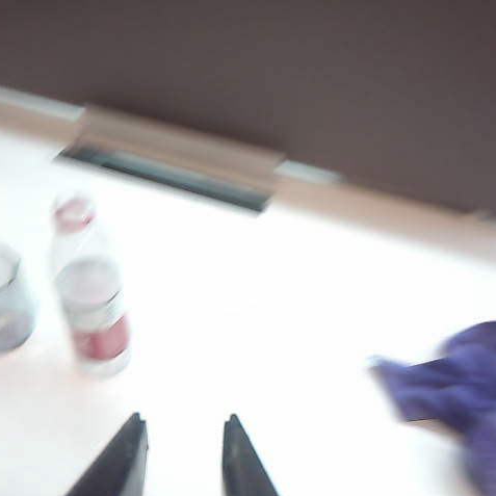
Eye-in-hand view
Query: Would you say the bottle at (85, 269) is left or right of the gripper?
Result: Left, that's it.
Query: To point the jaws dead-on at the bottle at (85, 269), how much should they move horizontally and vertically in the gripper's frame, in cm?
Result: Go 12.0 cm left and 14.6 cm down.
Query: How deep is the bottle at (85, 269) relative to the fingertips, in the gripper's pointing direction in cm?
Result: Around 27.2 cm forward.
